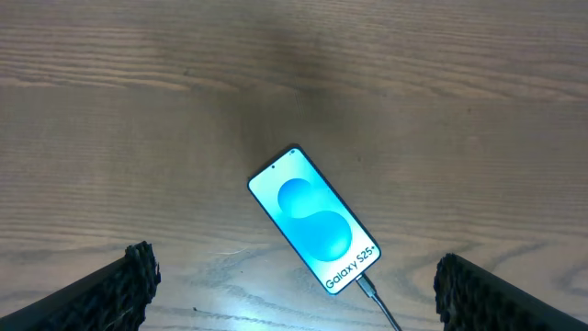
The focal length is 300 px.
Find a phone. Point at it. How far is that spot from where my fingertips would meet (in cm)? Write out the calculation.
Where the fingertips would meet: pixel (293, 271), depth ~ 9.5 cm
Phone: pixel (333, 244), depth ~ 32.8 cm
Forward = object depth - fingertip depth = 32.8 - 9.5 = 23.3 cm
Right of the fingertips ~ 4.2 cm
Down from the fingertips ~ 5.2 cm
Straight-line distance = sqrt(forward**2 + right**2 + down**2) = sqrt(23.3**2 + 4.2**2 + 5.2**2) = 24.2 cm
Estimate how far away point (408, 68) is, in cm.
37.9
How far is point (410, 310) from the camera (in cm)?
32.8
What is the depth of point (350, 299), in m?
0.328
